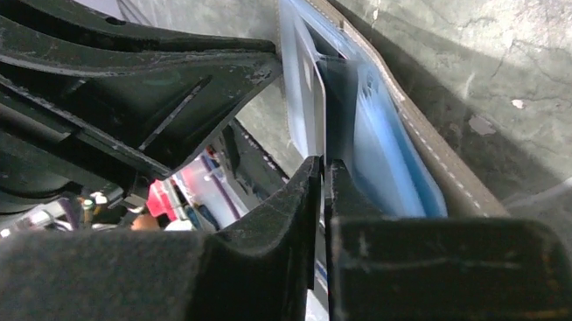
[request] How far is it from the fingertips to the card holder seen at (400, 130)? Round it.
[reply] About 4 centimeters straight-line.
